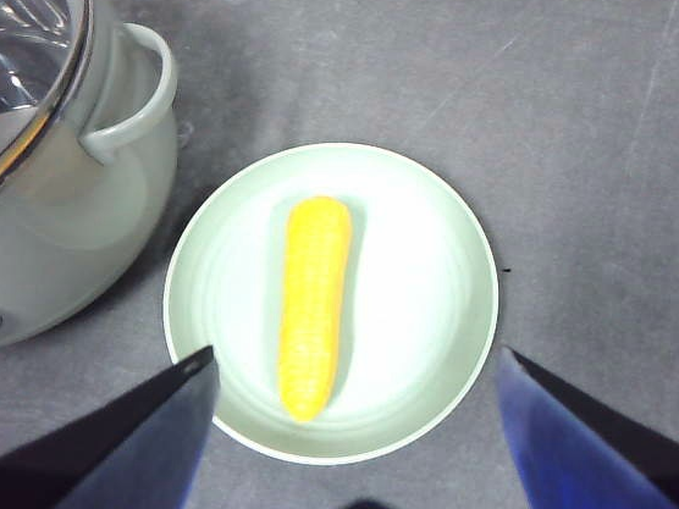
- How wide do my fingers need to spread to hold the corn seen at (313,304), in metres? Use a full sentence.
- The real-world width of the corn seen at (313,304) is close to 0.035 m.
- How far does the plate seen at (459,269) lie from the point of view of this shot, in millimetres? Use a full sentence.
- Relative to the camera, the plate seen at (459,269) sits at a depth of 348 mm.
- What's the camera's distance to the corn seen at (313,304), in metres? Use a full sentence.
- The corn seen at (313,304) appears at a camera distance of 0.313 m.
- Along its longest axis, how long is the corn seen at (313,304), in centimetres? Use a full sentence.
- The maximum extent of the corn seen at (313,304) is roughly 13.2 cm.
